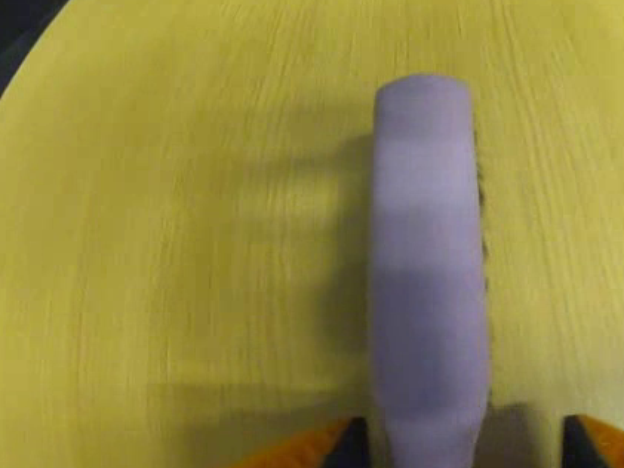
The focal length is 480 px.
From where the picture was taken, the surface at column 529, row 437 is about 6.5 inches away.
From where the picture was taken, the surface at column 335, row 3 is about 12.0 inches away.
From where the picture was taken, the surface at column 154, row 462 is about 8.4 inches away.
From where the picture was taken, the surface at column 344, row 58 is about 10.9 inches away.
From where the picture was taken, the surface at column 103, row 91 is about 13.7 inches away.
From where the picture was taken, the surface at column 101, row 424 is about 9.2 inches away.
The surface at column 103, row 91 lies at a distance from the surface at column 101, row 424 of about 10.8 inches.
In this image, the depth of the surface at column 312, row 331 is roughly 8.5 inches.
